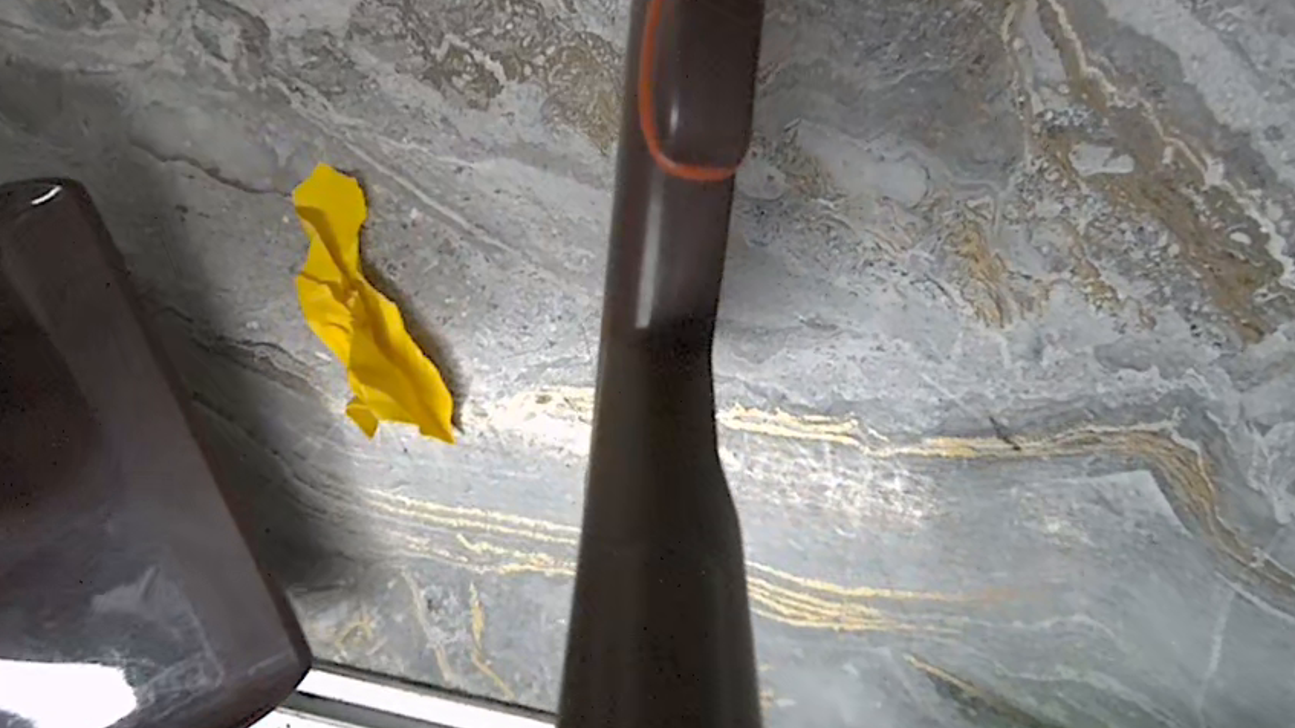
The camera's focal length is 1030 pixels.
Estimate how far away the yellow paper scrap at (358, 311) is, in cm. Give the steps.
Physical size ~ 7.9 cm
Edges: (303, 183), (407, 424)
Size in pixels = sqrt((407 - 303)**2 + (424 - 183)**2) = 262 px
Distance = focal length * physical size / size in pixels = 1030 * 7.9 / 262 = 31.1 cm
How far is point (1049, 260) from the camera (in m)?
0.28
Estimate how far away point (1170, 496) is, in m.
0.29
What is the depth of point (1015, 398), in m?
0.29
